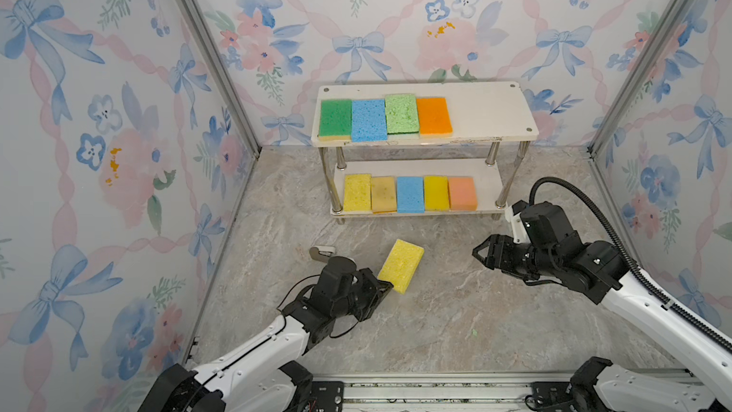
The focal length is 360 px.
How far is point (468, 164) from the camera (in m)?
1.101
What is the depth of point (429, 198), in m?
0.984
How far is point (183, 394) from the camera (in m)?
0.456
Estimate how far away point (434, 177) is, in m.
1.039
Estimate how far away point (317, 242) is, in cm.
100.4
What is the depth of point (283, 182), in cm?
114.0
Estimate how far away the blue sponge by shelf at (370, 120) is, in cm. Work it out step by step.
Edges: (352, 120), (387, 119)
Physical span ≈ 7.7 cm
Span in pixels = √((387 − 352)² + (120 − 119)²) = 35 px
Depth = focal length × physical span ÷ span in pixels = 360 × 7.7 ÷ 35 = 79.2 cm
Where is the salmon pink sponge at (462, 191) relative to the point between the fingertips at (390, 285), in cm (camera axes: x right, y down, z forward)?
19.9, -22.1, 16.3
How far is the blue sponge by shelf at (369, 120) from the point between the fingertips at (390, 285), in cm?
38.9
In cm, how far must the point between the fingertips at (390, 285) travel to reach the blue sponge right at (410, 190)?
28.5
